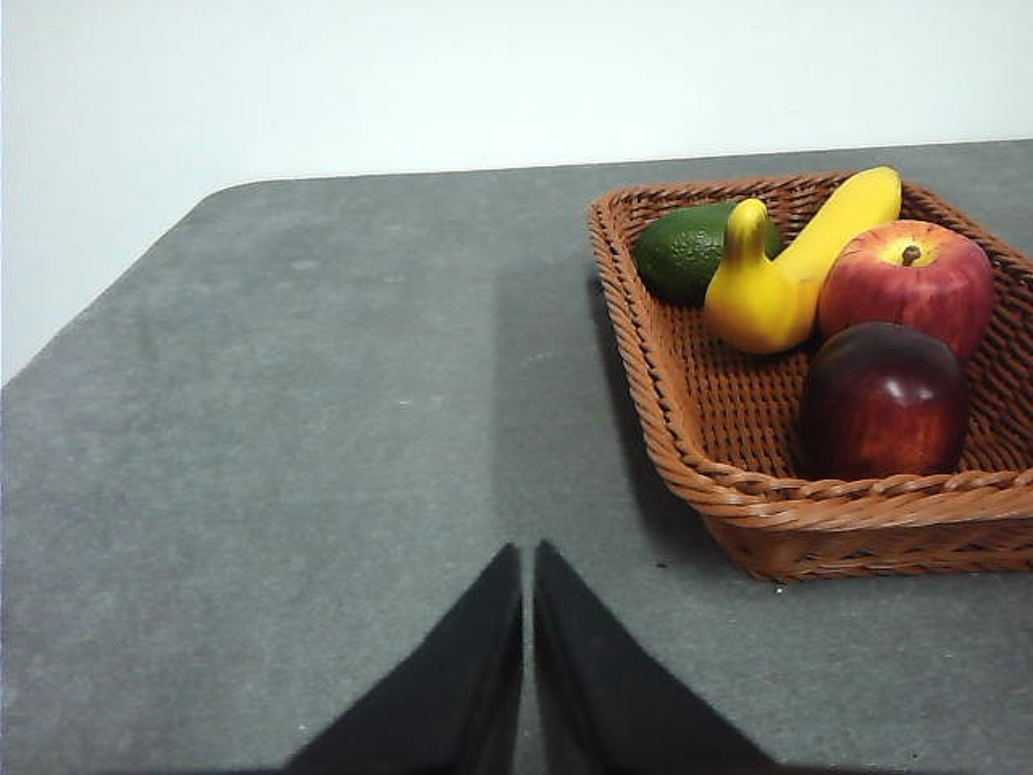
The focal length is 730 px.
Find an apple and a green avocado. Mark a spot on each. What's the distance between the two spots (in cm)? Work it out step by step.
Apple: pixel (909, 281), depth ≈ 30.5 cm
Green avocado: pixel (691, 249), depth ≈ 40.0 cm
Gap across the image ≈ 7.6 cm
Depth gap = 40.0 - 30.5 = 9.5 cm
Total distance = sqrt(gap across the image^2 + depth gap^2) = sqrt(7.6^2 + 9.5^2) = 12.2 cm
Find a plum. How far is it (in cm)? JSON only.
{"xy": [886, 401], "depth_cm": 25.5}
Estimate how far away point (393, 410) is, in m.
0.368
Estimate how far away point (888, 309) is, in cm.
30.7
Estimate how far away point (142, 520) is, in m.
0.307
